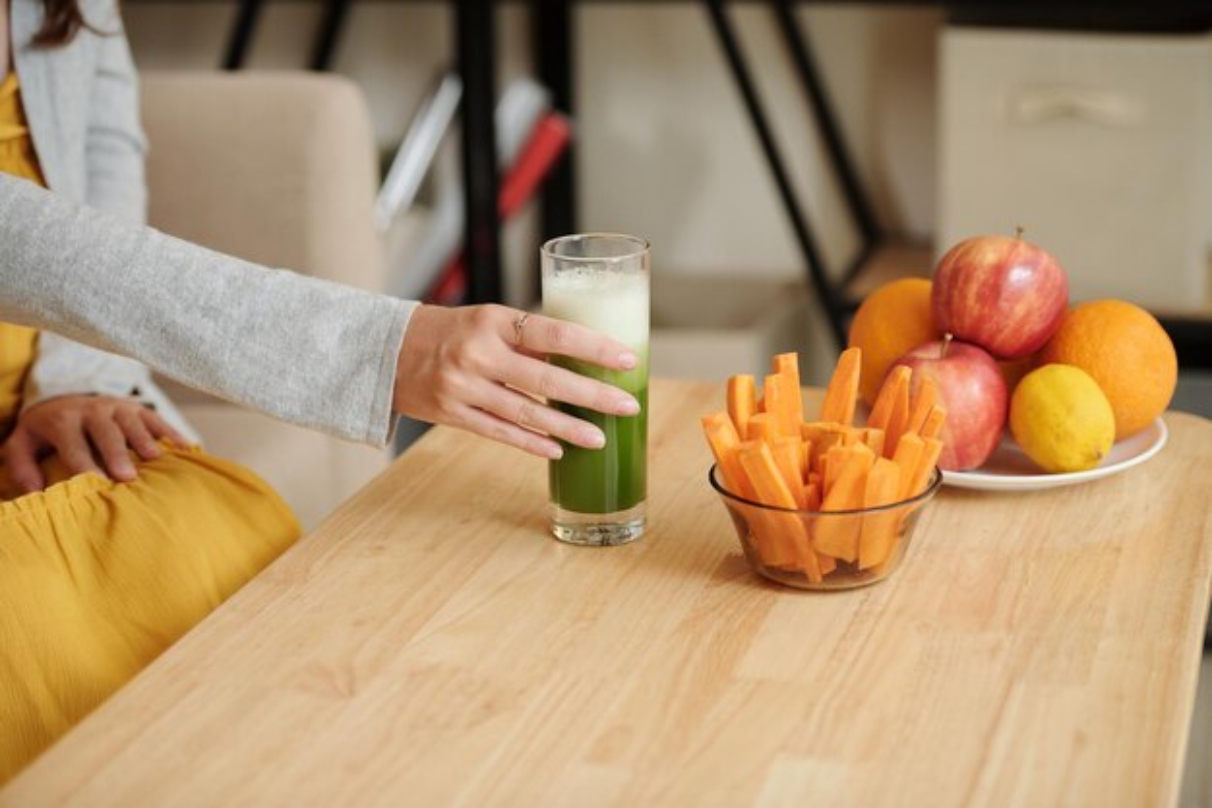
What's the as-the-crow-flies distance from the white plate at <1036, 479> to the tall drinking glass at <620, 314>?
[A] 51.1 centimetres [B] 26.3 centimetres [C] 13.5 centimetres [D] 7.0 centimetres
[B] 26.3 centimetres
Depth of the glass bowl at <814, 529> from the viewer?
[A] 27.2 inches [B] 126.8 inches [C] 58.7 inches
[C] 58.7 inches
